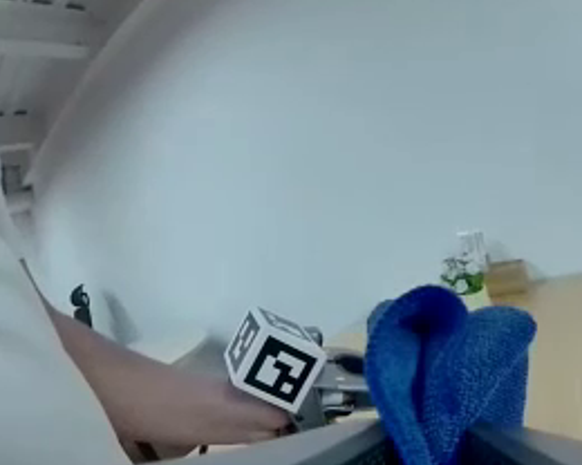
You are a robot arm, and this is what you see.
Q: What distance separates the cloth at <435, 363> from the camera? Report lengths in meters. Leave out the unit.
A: 0.09
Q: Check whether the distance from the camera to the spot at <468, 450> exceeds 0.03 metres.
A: yes
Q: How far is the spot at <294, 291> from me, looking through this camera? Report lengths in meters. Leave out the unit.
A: 1.58
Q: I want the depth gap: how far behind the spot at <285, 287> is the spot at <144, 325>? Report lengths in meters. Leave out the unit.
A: 1.06
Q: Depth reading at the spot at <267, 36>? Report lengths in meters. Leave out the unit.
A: 1.43
